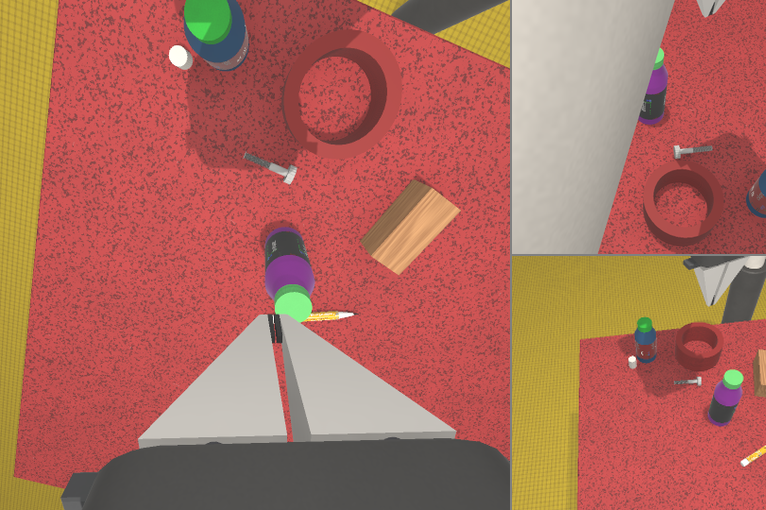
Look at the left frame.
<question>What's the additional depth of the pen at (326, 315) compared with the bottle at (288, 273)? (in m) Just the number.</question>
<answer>0.13</answer>
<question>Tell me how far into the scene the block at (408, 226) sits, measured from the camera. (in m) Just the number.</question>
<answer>0.33</answer>
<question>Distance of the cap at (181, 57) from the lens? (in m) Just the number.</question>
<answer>0.30</answer>
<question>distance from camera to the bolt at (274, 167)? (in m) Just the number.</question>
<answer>0.34</answer>
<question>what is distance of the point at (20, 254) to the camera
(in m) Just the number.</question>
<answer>1.12</answer>
